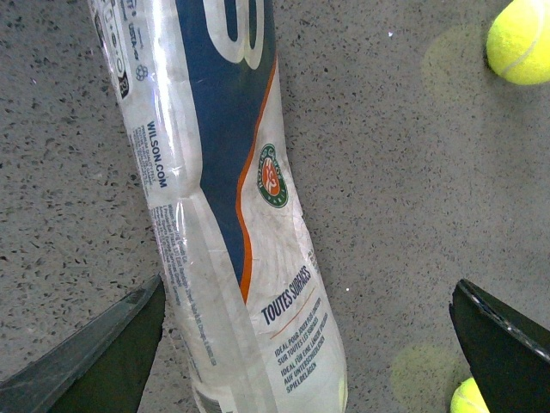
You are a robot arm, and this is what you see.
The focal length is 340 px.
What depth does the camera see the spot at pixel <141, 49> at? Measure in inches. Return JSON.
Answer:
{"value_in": 3.8}
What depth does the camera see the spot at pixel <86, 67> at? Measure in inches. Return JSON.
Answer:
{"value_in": 6.0}
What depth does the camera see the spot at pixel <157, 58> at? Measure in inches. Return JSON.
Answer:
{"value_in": 3.8}
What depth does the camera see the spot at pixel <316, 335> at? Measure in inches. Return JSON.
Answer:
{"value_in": 5.4}
